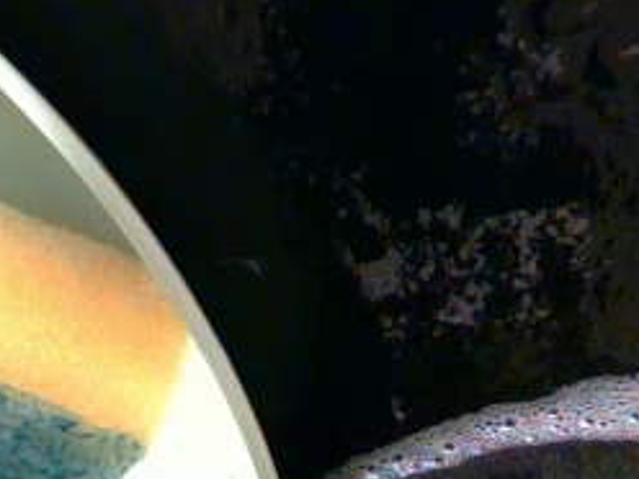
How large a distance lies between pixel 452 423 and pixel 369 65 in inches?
1.55

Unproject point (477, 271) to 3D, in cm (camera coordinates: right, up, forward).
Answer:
(1.7, -0.4, 9.1)

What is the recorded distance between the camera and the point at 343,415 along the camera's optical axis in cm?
9.1

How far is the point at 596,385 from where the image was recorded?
0.10 meters

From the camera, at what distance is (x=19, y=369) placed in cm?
8.9

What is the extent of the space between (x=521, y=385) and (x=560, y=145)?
0.03 m

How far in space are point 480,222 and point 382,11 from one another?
0.02 meters

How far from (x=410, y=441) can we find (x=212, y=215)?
0.110 ft

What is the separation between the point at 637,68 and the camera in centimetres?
8.2

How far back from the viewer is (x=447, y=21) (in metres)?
0.08

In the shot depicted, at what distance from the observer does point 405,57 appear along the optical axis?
8.3 centimetres

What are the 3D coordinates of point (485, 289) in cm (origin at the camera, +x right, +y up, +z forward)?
(1.8, -0.5, 9.2)

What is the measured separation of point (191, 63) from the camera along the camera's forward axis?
0.08 m

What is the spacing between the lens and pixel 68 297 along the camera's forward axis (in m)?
0.09

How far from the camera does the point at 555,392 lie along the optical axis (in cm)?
9.6

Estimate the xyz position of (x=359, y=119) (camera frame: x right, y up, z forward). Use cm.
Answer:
(0.4, 1.2, 8.5)

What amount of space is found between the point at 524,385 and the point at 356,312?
2.1 cm
